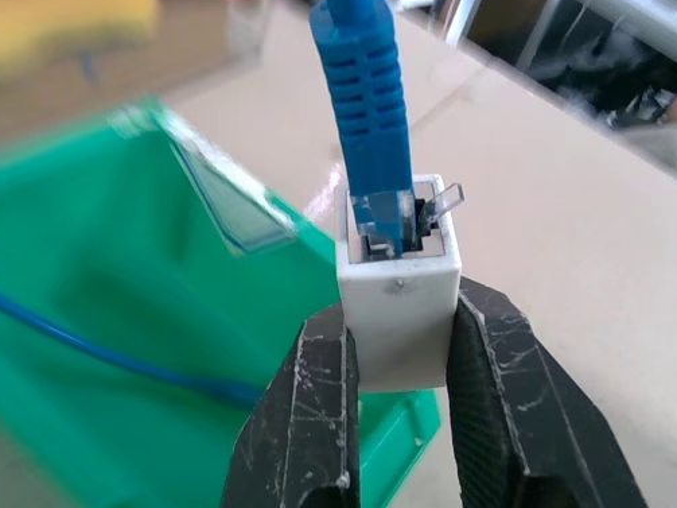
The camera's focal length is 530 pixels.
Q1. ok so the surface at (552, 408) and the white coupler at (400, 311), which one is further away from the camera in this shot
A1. The white coupler at (400, 311).

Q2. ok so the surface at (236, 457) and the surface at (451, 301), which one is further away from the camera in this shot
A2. The surface at (451, 301).

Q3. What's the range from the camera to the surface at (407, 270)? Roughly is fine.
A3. Roughly 8 cm.

